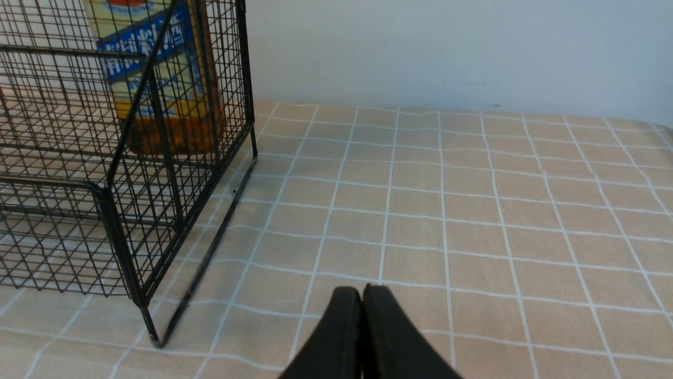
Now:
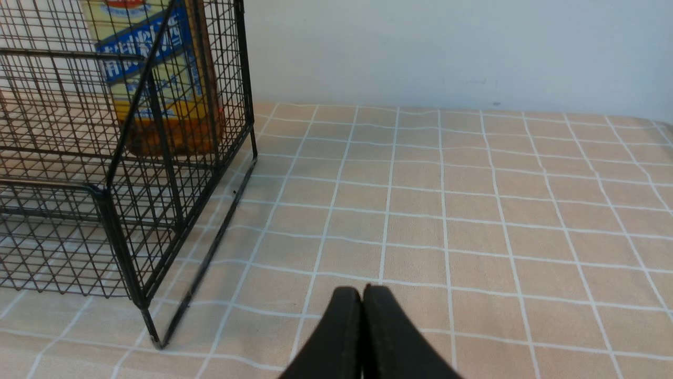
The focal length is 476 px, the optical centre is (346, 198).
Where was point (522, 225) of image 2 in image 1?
[522, 227]
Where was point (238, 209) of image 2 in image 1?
[238, 208]
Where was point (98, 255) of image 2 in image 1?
[98, 253]
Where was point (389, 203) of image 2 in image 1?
[389, 204]
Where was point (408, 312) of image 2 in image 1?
[408, 313]
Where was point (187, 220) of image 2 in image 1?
[187, 219]
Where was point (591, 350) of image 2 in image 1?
[589, 352]
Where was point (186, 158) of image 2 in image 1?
[186, 157]
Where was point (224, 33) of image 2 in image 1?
[225, 33]
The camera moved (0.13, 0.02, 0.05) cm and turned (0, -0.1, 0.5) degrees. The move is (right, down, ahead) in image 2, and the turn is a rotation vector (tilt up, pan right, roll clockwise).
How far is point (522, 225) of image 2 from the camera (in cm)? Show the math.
In image 1: (522, 227)
Lens distortion: small
Corrected for the turn = (522, 227) rotated by (0, 0.1, -0.5) degrees = (523, 225)
Parallax in x = 523 - 522 = 1 px, too small to triangulate
Depth by eye: about 51.3 cm
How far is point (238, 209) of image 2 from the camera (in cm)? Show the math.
In image 1: (238, 208)
Lens distortion: small
Corrected for the turn = (238, 208) rotated by (0, 0.1, -0.5) degrees = (239, 209)
Parallax in x = 239 - 238 = 1 px, too small to triangulate
Depth by eye: about 53.8 cm
